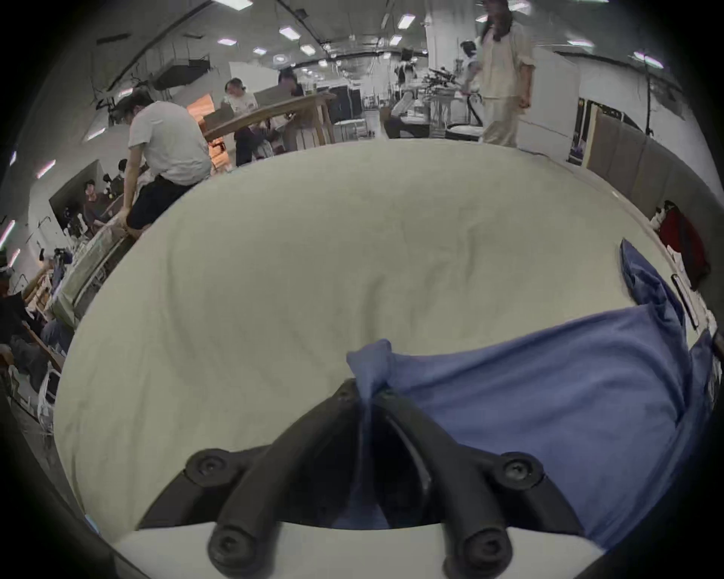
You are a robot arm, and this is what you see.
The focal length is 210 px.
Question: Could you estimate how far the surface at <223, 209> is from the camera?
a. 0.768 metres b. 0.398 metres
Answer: b

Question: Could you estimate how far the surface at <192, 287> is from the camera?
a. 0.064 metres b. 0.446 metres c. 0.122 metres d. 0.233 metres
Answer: d

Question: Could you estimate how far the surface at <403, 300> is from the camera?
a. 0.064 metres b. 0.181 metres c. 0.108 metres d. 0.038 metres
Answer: b

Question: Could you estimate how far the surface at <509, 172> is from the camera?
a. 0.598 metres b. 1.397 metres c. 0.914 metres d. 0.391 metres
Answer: d

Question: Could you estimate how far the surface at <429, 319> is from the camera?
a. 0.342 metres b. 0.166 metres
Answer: b

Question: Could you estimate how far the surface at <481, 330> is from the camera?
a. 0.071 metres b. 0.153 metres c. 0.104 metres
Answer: b

